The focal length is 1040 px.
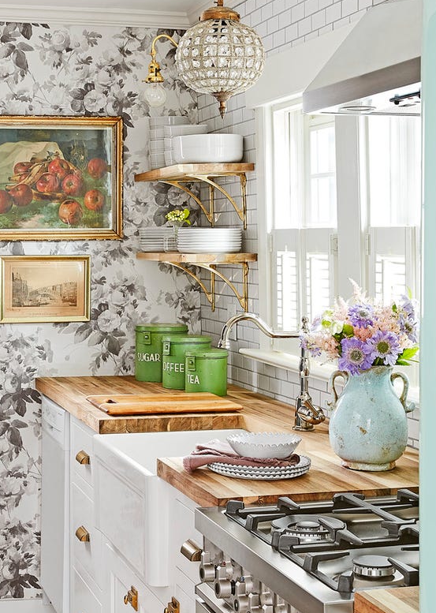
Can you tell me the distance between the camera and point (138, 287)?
181 inches

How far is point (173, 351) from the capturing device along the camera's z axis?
4.05 meters

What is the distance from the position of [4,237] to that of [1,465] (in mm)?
971

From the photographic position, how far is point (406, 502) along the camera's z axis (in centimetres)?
222

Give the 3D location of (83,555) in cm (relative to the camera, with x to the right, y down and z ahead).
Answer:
(-48, 89, 367)

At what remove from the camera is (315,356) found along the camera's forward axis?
2643mm

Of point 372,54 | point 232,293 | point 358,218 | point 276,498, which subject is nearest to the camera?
point 372,54

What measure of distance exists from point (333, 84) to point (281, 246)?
1846 mm

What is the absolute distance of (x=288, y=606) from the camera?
1.80 m

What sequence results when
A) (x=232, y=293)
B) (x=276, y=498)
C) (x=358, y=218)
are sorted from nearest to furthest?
(x=276, y=498) < (x=358, y=218) < (x=232, y=293)

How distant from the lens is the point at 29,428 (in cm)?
443

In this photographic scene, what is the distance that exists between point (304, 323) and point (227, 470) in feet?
2.67

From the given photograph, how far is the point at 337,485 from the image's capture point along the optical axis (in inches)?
95.0

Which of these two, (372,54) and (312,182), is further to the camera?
(312,182)

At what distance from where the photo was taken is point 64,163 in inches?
176

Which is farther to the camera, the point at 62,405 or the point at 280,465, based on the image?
the point at 62,405

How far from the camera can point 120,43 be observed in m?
4.53

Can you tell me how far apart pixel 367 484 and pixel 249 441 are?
33 cm

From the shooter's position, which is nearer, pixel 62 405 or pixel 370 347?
pixel 370 347

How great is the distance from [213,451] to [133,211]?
7.06 ft

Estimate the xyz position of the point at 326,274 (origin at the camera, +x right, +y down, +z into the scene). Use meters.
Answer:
(0.35, -0.10, 3.45)

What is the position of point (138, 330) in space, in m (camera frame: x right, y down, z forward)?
(-0.33, 0.10, 4.33)

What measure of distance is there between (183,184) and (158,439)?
5.02ft
